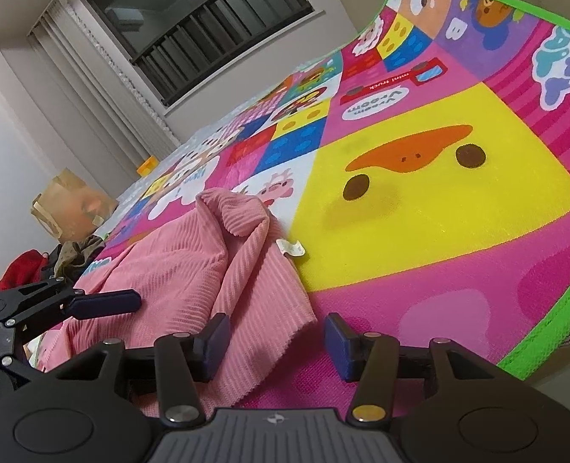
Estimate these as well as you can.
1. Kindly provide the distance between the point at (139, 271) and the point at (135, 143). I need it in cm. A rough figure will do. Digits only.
252
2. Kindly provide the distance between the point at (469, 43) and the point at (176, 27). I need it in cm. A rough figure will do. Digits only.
246
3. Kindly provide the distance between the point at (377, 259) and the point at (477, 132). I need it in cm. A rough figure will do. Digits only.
13
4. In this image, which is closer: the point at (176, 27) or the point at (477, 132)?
point at (477, 132)
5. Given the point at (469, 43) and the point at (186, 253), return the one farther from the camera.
point at (469, 43)
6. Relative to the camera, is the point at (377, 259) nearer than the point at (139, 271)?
yes
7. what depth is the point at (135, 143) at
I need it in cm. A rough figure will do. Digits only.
237
